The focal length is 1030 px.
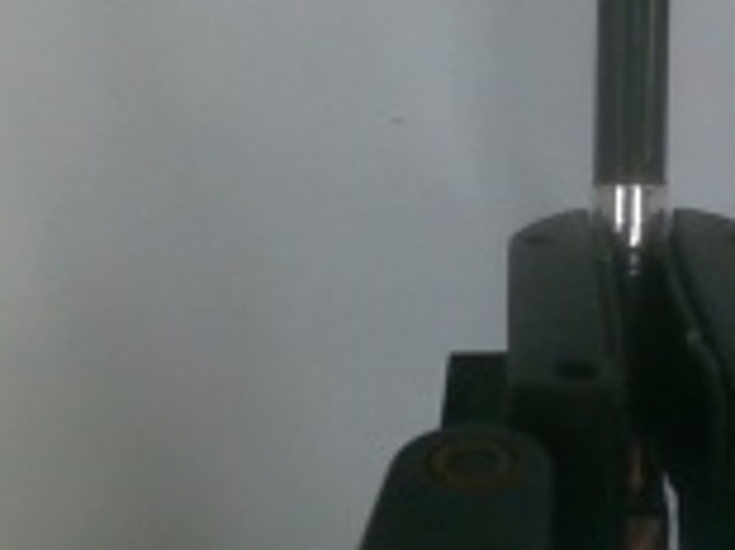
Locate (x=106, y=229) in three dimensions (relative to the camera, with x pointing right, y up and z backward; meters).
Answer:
(-0.041, 0.007, -0.173)

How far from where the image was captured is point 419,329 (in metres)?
0.161

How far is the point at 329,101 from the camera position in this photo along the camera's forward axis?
16.5cm

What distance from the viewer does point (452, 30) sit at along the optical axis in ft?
0.529

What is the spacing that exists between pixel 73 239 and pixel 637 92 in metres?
0.112

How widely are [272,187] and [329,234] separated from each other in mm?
12

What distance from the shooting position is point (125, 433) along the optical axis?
0.563 ft

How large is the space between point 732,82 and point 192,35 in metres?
0.086

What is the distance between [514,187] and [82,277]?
7.1 centimetres

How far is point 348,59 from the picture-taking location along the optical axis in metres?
0.165

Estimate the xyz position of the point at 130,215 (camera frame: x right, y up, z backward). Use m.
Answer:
(-0.037, 0.010, -0.172)

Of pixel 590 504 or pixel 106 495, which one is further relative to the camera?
pixel 106 495

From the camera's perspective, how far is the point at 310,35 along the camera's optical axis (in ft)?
0.546

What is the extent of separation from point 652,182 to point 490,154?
0.228 feet

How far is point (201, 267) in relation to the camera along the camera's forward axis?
17.0 centimetres

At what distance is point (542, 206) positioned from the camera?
15.7 cm

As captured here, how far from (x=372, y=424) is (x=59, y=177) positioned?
65mm

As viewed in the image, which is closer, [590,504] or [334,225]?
[590,504]

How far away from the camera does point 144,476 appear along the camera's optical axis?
0.171 metres

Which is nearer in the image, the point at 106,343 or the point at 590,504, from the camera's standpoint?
the point at 590,504

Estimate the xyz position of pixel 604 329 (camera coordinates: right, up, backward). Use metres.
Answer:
(0.019, -0.004, -0.083)
